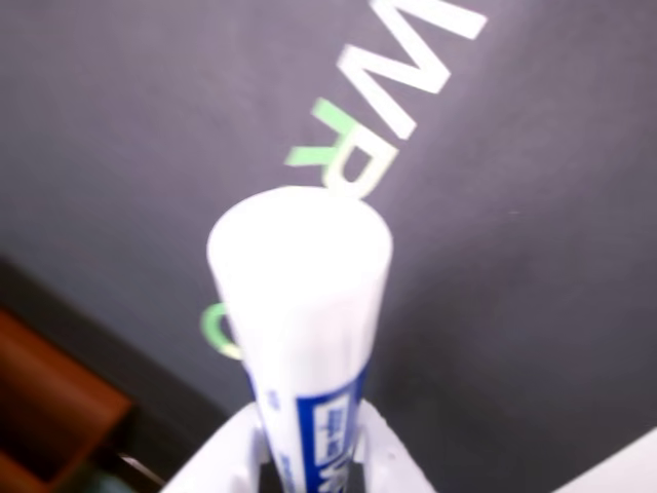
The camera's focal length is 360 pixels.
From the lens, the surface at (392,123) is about 15.1 centimetres away.
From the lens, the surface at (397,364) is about 19.4 centimetres away.
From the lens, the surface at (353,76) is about 14.7 centimetres away.
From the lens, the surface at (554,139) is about 13.9 centimetres away.
